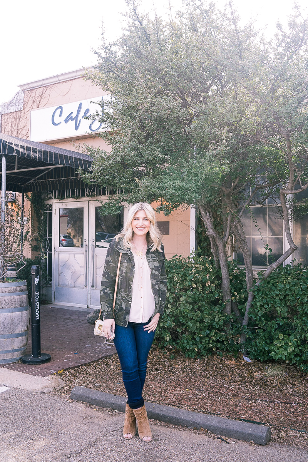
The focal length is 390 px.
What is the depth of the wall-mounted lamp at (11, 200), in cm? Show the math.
Edges: (11, 191), (11, 209)
True span ≈ 37.0 cm
Apparent span = 209 − 191 = 18 px
Depth = focal length × true span ÷ apparent span = 390 × 37.0 ÷ 18 = 801.7 cm
